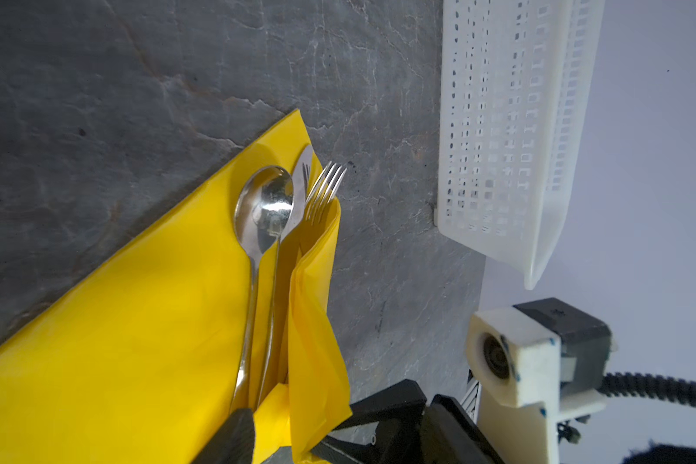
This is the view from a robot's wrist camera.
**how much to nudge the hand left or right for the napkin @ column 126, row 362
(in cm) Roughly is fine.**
9 to the left

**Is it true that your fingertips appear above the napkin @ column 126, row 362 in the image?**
No.

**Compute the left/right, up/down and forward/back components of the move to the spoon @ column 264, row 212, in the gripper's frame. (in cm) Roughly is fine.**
3 to the left / 4 up / 8 forward

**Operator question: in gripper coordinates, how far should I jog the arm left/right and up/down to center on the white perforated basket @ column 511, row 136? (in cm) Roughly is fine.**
15 to the right / 6 up

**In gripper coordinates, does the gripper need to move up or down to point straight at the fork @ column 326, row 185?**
up

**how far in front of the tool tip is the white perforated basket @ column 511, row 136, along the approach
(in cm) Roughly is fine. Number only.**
20

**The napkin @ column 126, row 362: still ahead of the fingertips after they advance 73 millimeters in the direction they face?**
No.

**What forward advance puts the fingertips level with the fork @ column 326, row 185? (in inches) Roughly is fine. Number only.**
5

